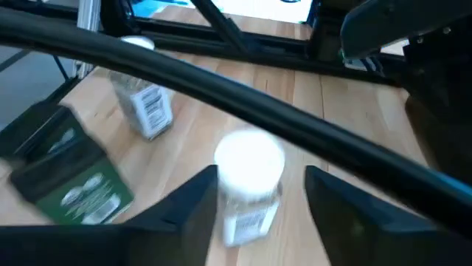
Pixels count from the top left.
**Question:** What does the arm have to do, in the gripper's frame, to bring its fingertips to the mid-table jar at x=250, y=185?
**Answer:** 0.4 cm to the left, then 2.0 cm down, then 2.2 cm forward

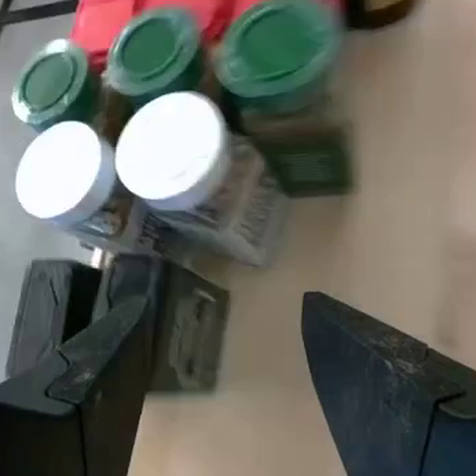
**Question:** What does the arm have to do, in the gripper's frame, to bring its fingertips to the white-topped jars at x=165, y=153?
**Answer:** 1.8 cm to the left, then 2.8 cm up, then 6.1 cm forward

